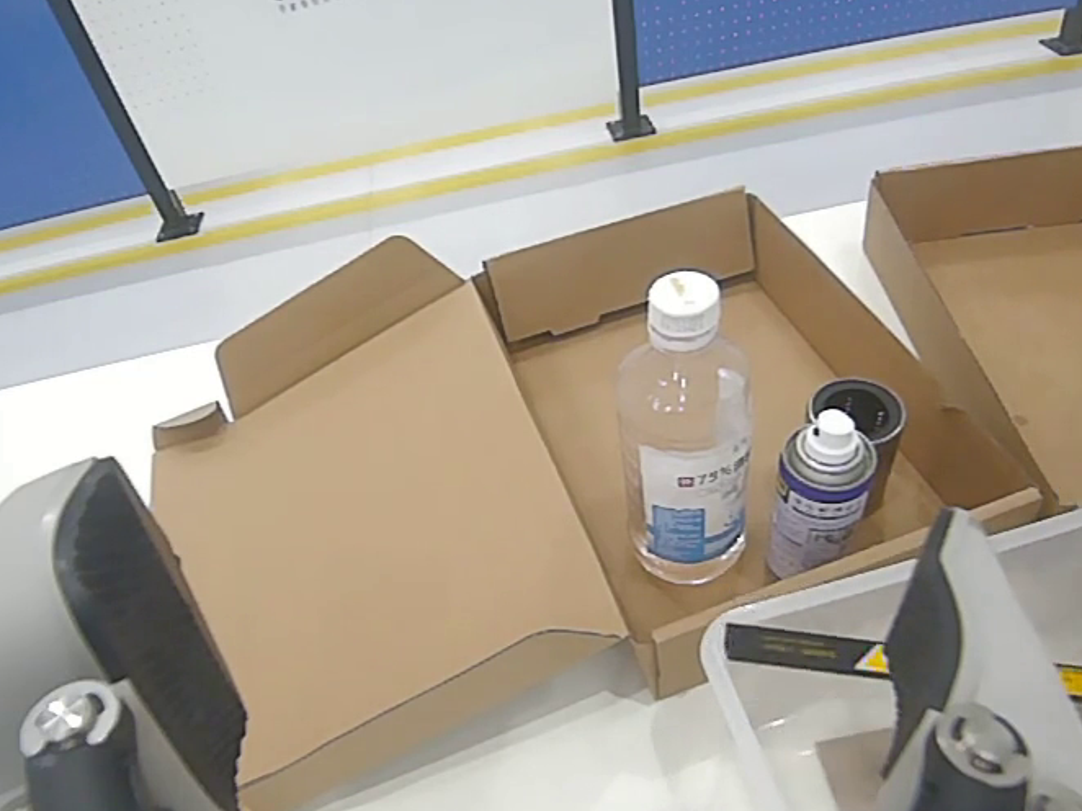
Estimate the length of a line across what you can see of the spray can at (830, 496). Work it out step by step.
Actual size ≈ 4.1 cm
Opposite edges: (779, 489), (866, 501)
Apparent size = √((866 − 779)² + (501 − 489)²) = 88 px
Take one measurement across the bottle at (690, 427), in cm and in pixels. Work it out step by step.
Actual size ≈ 6.1 cm
Opposite edges: (622, 433), (752, 422)
Apparent size = √((752 − 622)² + (433 − 422)²) = 130 px
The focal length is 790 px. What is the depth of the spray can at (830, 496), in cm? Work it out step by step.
Distance = focal length × actual size / apparent size = 790 × 4.1 / 88 = 36.8 cm
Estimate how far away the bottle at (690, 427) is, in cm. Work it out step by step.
Distance = focal length × actual size / apparent size = 790 × 6.1 / 130 = 37.1 cm
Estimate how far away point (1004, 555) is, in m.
0.338
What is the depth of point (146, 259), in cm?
234.9
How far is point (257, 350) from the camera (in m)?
0.558
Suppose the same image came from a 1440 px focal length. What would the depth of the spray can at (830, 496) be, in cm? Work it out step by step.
Distance = focal length × actual size / apparent size = 1440 × 4.1 / 88 = 67.1 cm
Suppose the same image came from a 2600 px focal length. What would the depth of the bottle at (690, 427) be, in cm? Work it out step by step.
Distance = focal length × actual size / apparent size = 2600 × 6.1 / 130 = 122.0 cm
